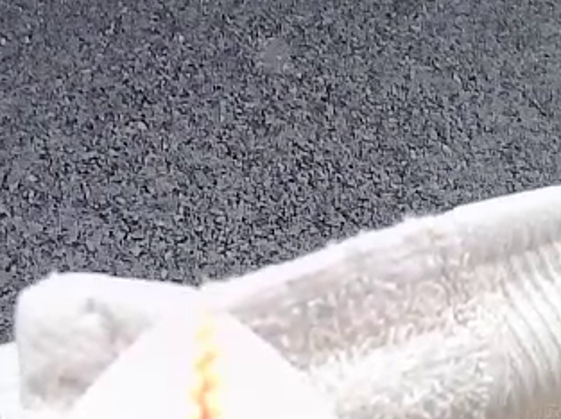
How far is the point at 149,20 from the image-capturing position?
299 mm

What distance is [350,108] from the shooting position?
294 mm

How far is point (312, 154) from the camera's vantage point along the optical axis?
282mm

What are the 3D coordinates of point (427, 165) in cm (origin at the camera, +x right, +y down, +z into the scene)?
(4.3, -1.3, 28.8)

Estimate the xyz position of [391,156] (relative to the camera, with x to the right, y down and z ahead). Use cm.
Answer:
(3.2, -1.5, 28.7)

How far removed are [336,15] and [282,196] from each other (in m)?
0.07

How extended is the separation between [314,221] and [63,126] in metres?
0.07

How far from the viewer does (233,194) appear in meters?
0.27

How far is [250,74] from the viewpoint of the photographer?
0.29 m

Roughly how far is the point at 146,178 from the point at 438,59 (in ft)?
0.35

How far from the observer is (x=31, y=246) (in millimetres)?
250

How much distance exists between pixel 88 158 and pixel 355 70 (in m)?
0.09

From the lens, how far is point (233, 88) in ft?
0.95

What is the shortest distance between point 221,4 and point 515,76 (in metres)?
0.10

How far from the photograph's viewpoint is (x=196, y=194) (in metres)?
0.27

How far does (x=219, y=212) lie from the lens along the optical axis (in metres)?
0.27

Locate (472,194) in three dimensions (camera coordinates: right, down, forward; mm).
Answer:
(56, -4, 285)

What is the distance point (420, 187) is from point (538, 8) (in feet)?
0.33
